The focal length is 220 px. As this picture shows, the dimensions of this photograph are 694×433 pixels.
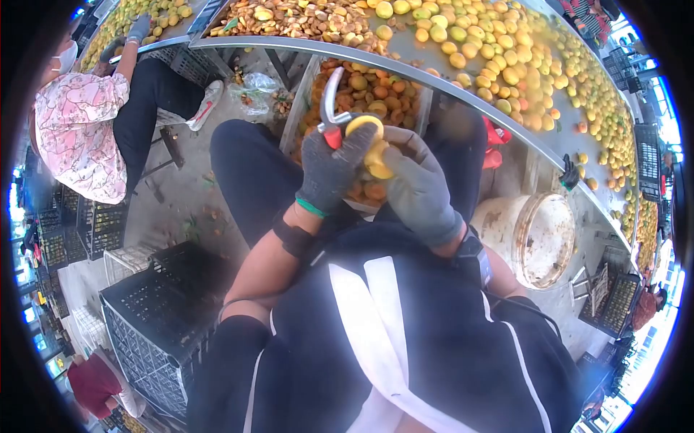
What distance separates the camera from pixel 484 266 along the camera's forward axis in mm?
218

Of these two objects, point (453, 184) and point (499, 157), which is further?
point (499, 157)

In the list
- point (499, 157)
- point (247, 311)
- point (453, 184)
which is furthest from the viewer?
point (499, 157)

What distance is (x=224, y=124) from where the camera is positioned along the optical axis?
340 millimetres

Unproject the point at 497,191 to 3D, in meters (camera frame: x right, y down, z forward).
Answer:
(0.634, -0.109, 0.812)

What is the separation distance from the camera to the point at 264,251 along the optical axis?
27.9 centimetres

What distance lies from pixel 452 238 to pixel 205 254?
0.937m

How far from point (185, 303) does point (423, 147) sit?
72.9 cm

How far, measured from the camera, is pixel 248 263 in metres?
0.285

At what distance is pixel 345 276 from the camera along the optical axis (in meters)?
0.221

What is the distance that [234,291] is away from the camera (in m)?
0.274

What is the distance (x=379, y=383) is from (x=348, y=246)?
0.706ft

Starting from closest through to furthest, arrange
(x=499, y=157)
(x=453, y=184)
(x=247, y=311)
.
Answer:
(x=247, y=311)
(x=453, y=184)
(x=499, y=157)

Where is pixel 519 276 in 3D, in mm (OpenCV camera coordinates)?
(504, 179, 506)

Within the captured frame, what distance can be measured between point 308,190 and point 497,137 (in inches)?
29.44

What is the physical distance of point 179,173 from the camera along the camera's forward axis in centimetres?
74.2

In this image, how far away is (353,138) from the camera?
22.0 centimetres

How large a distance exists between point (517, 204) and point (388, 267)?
60.1cm

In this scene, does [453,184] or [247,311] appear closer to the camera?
[247,311]

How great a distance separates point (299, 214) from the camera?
27.0cm

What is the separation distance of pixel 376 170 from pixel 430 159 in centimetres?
6.6

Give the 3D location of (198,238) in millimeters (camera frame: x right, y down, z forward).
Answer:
(-658, 93, 792)
